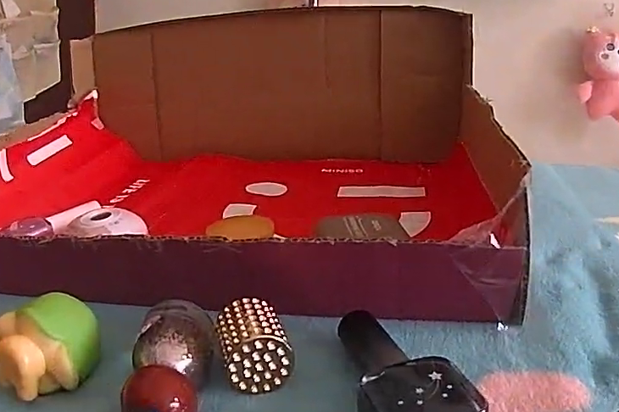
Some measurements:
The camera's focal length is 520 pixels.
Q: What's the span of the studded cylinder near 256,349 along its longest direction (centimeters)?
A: It's 3.7 cm long.
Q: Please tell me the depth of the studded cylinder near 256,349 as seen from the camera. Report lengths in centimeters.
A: That's 17.7 cm.
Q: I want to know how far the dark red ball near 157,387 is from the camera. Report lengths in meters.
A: Depth: 0.152 m.
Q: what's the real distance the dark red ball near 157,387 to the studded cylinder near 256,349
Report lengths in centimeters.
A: ~3.9 cm
